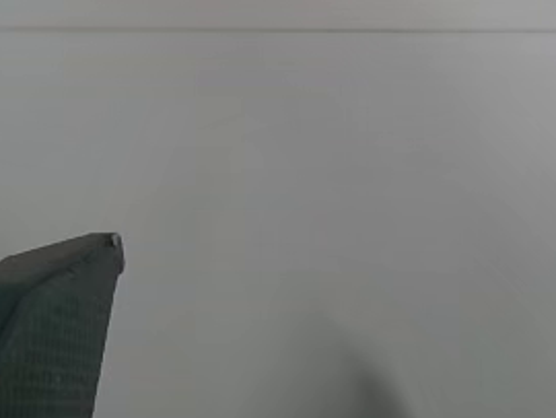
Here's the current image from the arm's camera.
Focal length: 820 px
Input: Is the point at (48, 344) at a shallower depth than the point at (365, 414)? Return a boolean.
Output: true
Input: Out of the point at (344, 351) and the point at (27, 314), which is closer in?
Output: point at (27, 314)
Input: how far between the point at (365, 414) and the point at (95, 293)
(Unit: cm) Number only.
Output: 6.8
